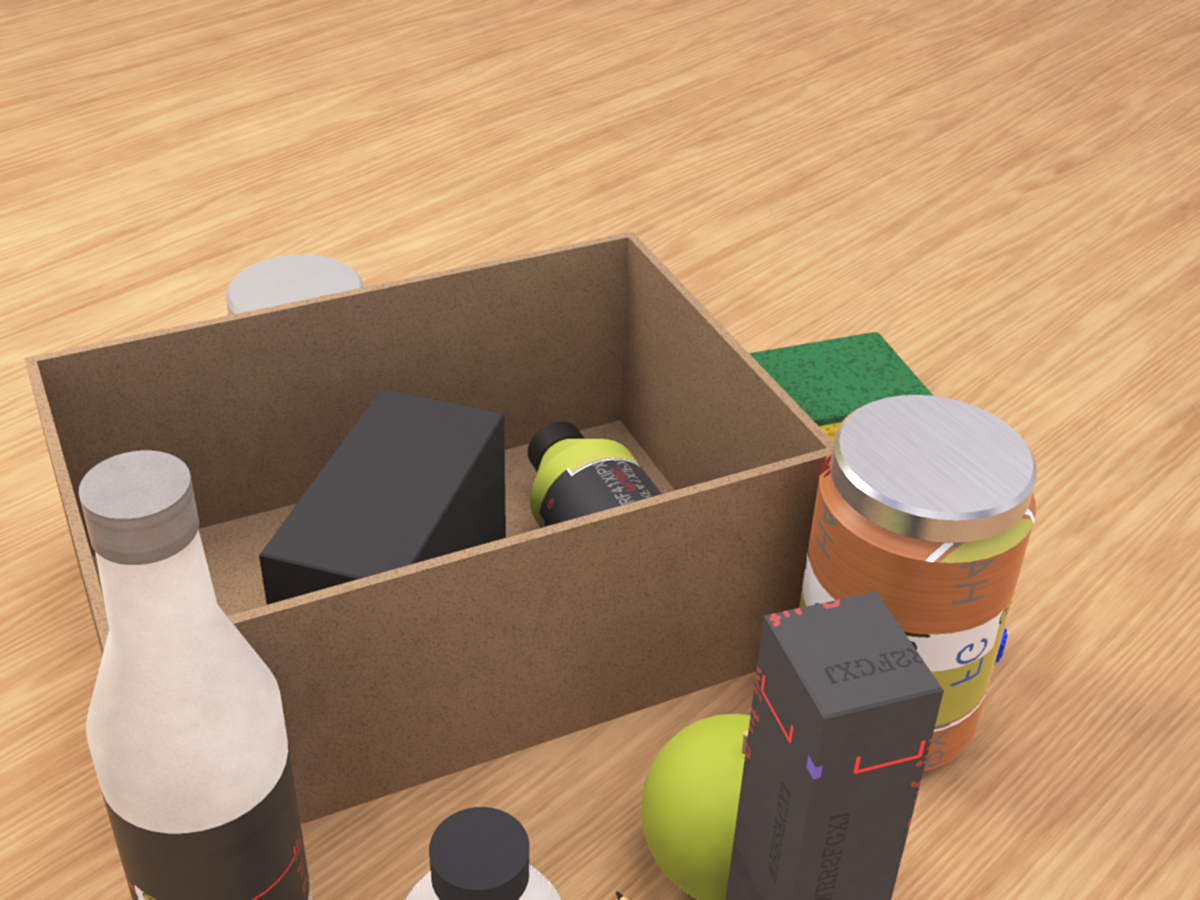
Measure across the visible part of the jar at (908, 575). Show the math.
Physical span ≈ 8.2 cm
Endpoints: (808, 548), (1010, 604)
Span in pixels = √((1010 - 808)² + (604 - 548)²) = 210 px
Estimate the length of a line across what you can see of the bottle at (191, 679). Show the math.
Physical span ≈ 5.3 cm
Endpoints: (92, 695), (268, 668)
Span in pixels = √((268 - 92)² + (695 - 668)²) = 178 px
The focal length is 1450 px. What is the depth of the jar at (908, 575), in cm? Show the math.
Distance from the camera = focal length · physical span / span in pixels = 1450 · 8.2 / 210 = 56.6 cm
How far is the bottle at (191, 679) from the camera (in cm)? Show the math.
Distance from the camera = focal length · physical span / span in pixels = 1450 · 5.3 / 178 = 43.2 cm
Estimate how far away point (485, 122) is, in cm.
111.8
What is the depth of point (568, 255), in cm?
73.4
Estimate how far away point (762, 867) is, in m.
0.478
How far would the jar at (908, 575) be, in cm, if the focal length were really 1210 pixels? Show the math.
Distance from the camera = focal length · physical span / span in pixels = 1210 · 8.2 / 210 = 47.2 cm
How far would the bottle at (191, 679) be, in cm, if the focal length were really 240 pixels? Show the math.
Distance from the camera = focal length · physical span / span in pixels = 240 · 5.3 / 178 = 7.1 cm
